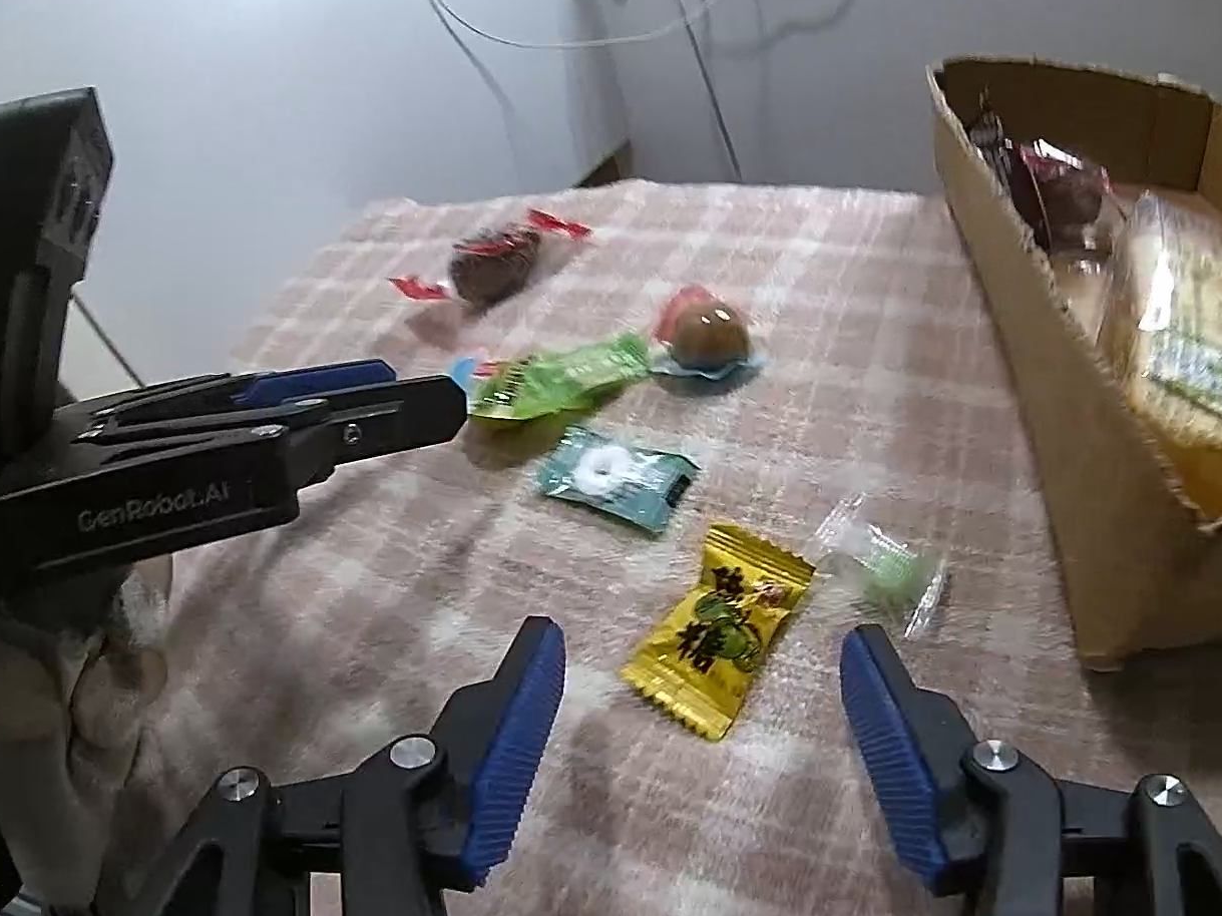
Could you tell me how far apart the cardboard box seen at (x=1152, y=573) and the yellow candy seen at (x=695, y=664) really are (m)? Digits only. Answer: 0.097
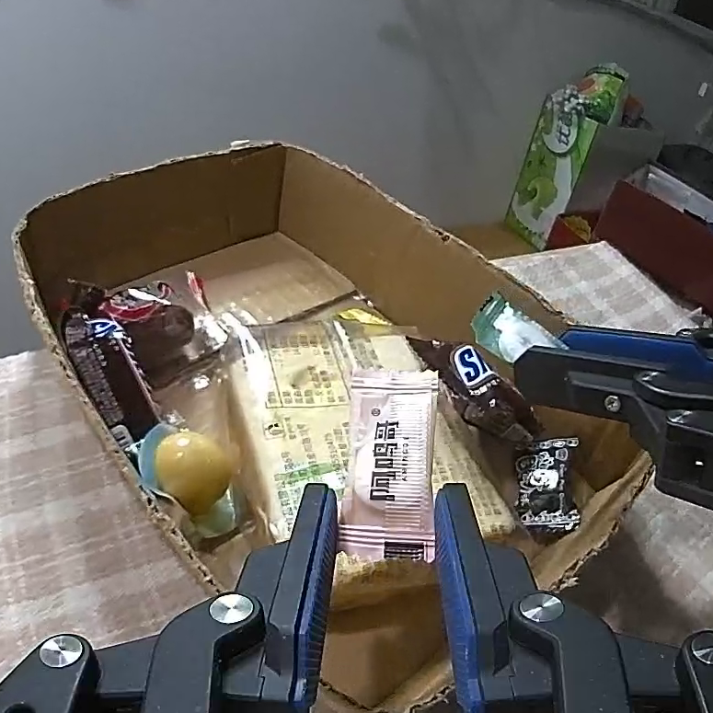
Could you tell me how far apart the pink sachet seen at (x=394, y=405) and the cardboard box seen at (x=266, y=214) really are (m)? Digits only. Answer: 0.225
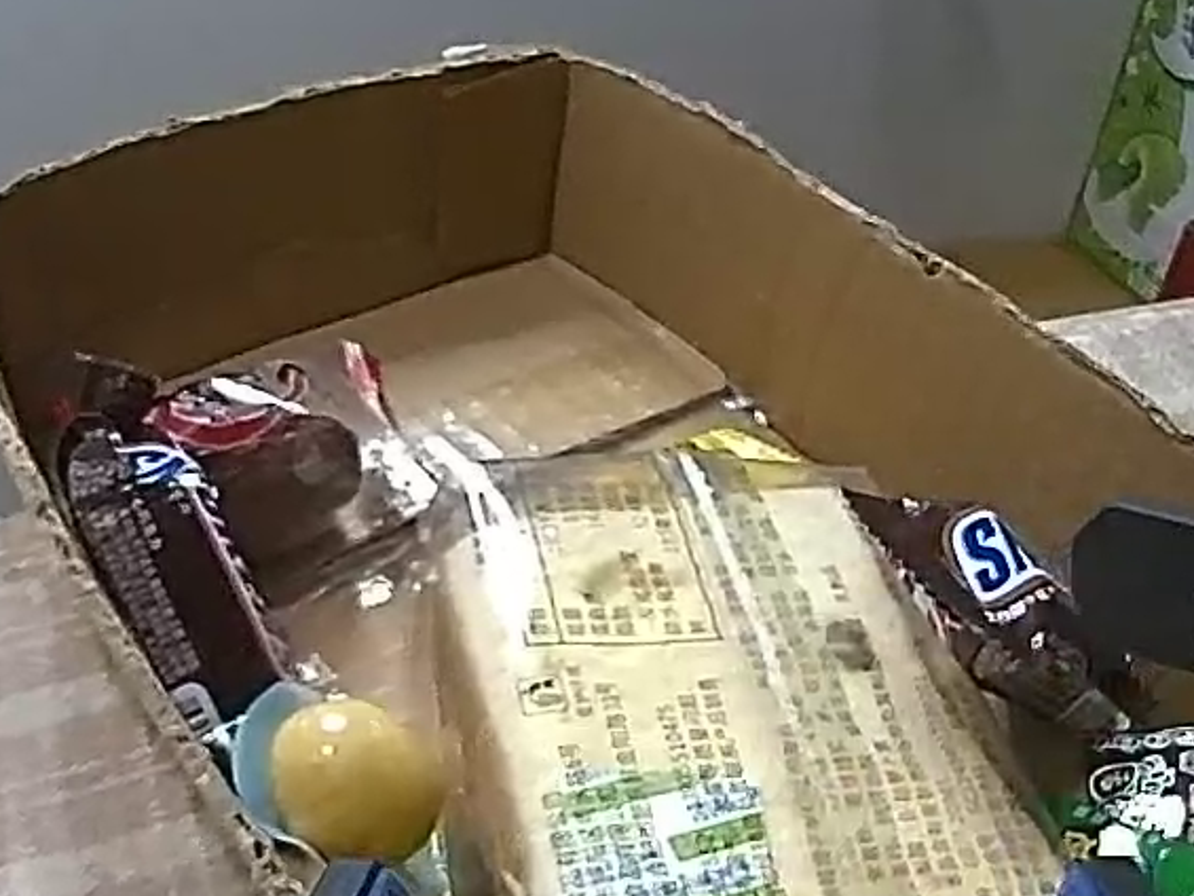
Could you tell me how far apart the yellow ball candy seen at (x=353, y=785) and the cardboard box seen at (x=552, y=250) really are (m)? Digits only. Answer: 0.199
